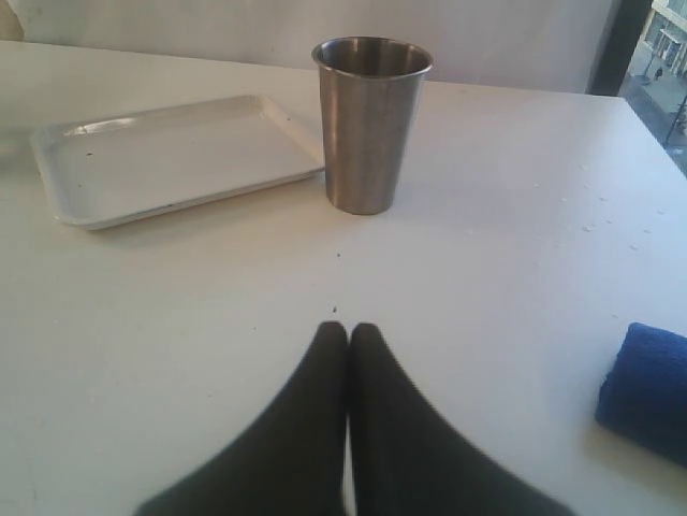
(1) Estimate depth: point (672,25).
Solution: 257 centimetres.
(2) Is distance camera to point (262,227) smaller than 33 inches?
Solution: Yes.
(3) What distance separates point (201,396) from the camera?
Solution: 30 centimetres.
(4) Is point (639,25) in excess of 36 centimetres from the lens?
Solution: Yes.
